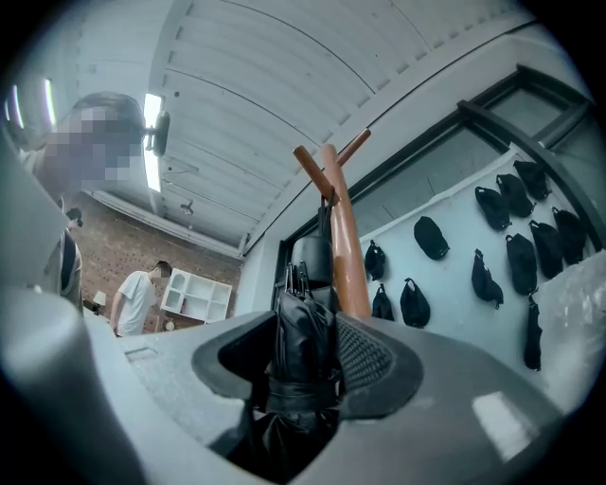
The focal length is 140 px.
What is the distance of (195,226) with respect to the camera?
96.72 inches

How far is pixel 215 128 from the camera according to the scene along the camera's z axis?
1072mm

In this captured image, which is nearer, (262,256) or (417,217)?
(417,217)

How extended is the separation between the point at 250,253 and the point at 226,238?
672mm

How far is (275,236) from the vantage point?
2.177 metres

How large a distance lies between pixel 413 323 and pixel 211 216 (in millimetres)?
2850

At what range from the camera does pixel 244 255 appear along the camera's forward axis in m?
2.823

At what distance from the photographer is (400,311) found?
26.51 inches

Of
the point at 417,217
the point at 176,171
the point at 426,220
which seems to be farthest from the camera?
the point at 176,171

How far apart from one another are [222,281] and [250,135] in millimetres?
2397

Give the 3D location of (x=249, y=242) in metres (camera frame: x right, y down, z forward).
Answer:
(-1.008, -0.028, 2.599)

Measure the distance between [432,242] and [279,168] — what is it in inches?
61.40

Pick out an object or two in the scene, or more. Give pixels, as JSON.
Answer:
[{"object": "folded black umbrella", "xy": [301, 326]}, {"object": "coat rack", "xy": [346, 237]}]

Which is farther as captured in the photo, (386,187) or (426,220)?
(386,187)

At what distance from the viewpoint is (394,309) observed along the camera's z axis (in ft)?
2.311

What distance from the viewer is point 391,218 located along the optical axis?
0.985 meters

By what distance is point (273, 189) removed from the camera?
1.775m

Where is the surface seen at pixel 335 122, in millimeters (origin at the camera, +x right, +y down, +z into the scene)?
(297, -1106, 1066)
